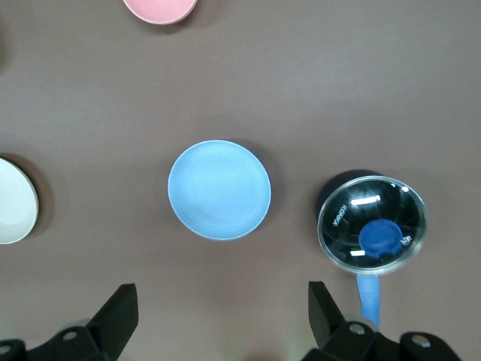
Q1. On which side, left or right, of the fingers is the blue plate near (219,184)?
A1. left

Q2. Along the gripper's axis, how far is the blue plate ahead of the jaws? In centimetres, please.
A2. 41.4

